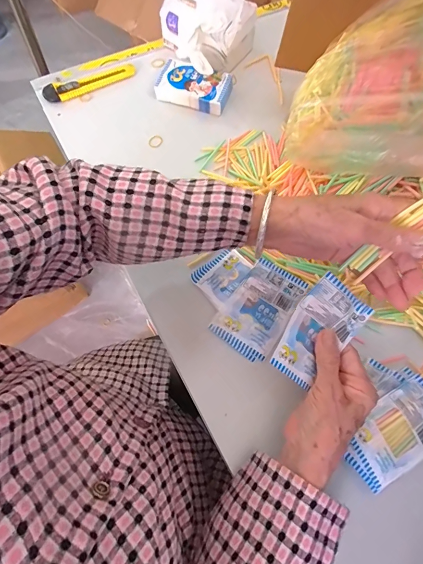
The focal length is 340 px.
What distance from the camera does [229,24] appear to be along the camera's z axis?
0.51 meters

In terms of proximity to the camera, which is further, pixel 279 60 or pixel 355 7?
pixel 279 60

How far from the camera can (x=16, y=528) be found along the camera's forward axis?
16.8 cm

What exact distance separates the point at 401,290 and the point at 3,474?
0.32 m

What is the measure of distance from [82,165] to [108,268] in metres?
0.85

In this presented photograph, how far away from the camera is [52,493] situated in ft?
0.68

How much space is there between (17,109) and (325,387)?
1.70 metres

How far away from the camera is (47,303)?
0.79 m

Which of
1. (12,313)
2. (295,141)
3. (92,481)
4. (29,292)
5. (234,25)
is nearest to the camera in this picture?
(92,481)

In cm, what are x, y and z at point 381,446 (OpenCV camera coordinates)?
(16.5, 16.0, 33.7)

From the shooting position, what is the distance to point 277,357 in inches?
12.16

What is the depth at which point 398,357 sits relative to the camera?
0.40 m

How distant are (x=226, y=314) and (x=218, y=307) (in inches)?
0.51

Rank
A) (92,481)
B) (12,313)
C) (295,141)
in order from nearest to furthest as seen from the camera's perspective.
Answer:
(92,481) < (295,141) < (12,313)

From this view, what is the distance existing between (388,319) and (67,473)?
0.36 m

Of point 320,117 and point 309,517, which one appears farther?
point 320,117

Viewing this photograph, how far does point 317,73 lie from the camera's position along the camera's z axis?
0.46m

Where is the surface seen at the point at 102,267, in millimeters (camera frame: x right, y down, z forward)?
(-365, -50, 1133)

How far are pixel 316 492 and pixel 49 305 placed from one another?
2.311 ft

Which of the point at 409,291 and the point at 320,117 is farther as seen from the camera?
the point at 320,117

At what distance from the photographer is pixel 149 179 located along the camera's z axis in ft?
1.01

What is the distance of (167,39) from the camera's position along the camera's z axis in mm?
560

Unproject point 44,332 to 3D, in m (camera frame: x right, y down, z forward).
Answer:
(-0.509, 0.155, 1.036)
